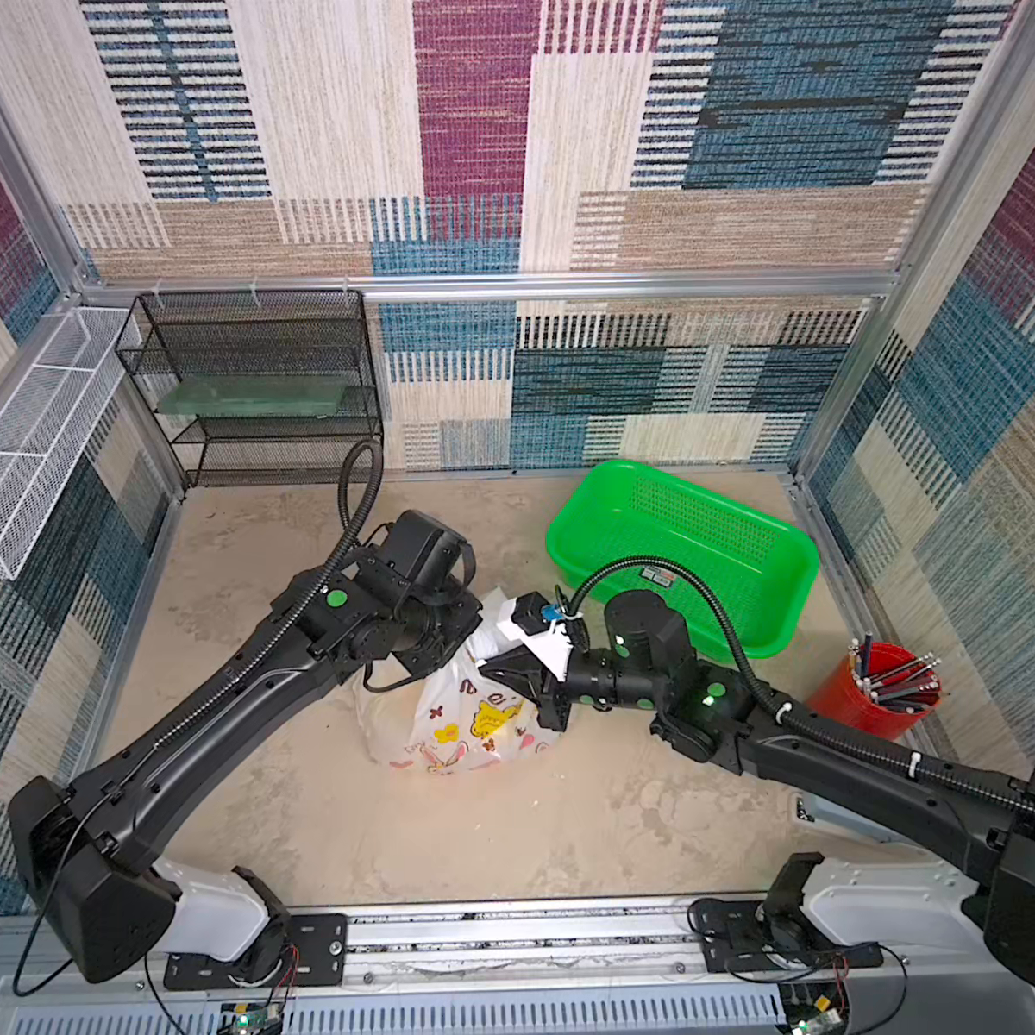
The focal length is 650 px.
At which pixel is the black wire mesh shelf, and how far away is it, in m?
(255, 385), 1.091 m
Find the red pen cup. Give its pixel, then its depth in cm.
(886, 687), 83.8 cm
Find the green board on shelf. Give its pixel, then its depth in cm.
(224, 395), 100.1 cm
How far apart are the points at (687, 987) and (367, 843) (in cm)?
40.2
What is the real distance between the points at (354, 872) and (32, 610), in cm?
53.8
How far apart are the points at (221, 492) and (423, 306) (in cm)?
53.2
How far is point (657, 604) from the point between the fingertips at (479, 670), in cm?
22.3
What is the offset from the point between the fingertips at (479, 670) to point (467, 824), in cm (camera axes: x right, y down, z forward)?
-1.3, 22.2, 11.4
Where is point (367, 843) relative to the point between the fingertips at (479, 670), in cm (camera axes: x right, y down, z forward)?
-14.0, 24.0, 10.1
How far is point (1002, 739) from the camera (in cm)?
82.4
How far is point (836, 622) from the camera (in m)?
1.037
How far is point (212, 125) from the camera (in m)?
0.800
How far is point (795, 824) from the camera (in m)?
0.834
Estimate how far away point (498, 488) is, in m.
1.220
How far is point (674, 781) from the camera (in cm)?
87.5
